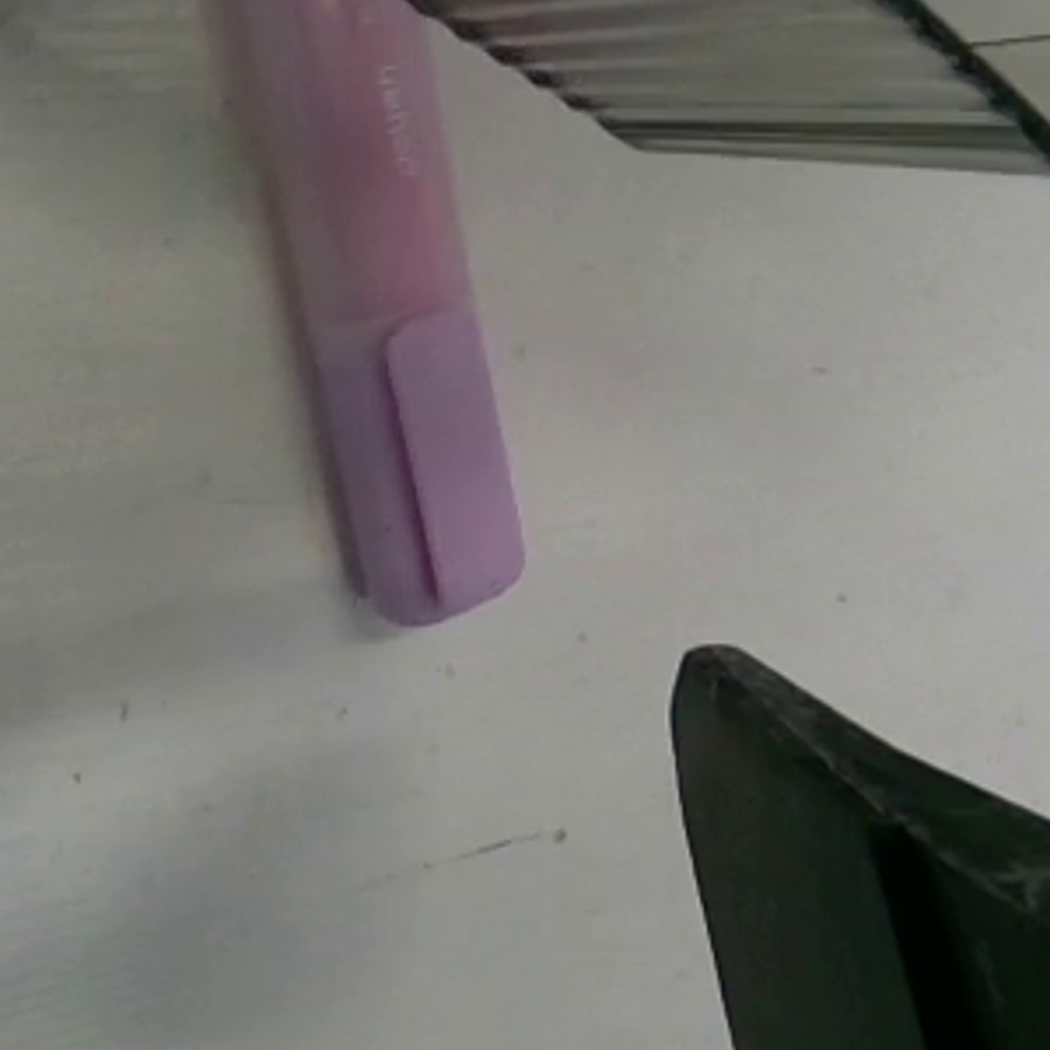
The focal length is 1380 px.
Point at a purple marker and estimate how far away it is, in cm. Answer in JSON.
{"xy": [334, 57], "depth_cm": 17.1}
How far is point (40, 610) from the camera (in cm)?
17.7
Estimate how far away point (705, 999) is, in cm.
26.2
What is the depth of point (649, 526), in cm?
22.9
